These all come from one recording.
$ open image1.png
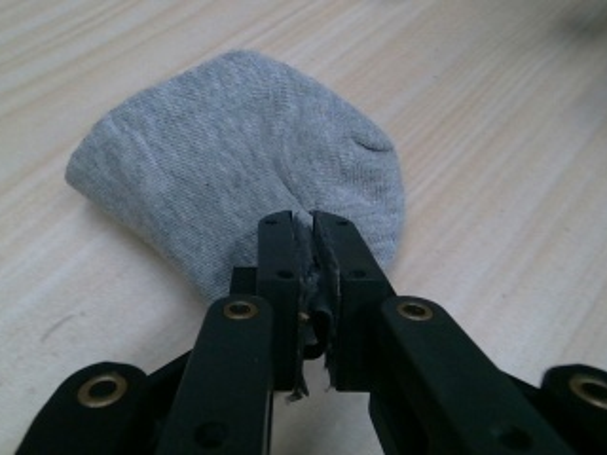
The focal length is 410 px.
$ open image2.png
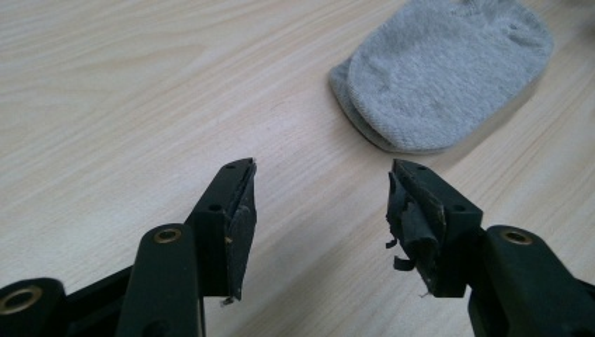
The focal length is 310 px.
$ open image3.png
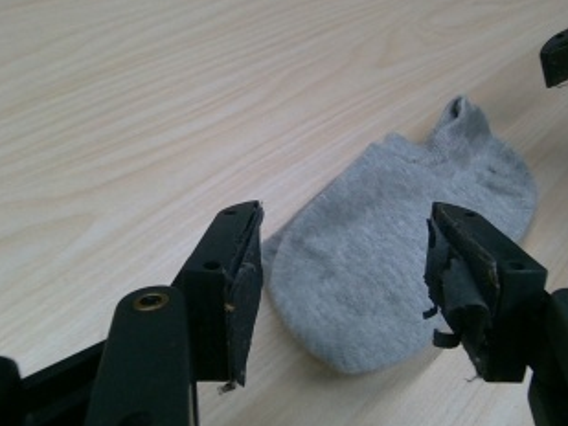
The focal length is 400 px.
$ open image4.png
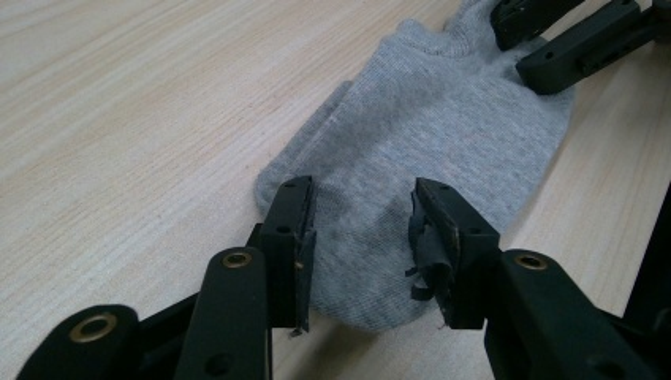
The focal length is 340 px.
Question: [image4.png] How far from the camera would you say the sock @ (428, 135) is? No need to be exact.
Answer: 119 millimetres

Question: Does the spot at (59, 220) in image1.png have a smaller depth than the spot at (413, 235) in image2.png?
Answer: no

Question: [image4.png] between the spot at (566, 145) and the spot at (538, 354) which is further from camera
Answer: the spot at (566, 145)

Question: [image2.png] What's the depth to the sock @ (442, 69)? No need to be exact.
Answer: 173 millimetres

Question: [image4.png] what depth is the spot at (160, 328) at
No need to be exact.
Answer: 61 millimetres

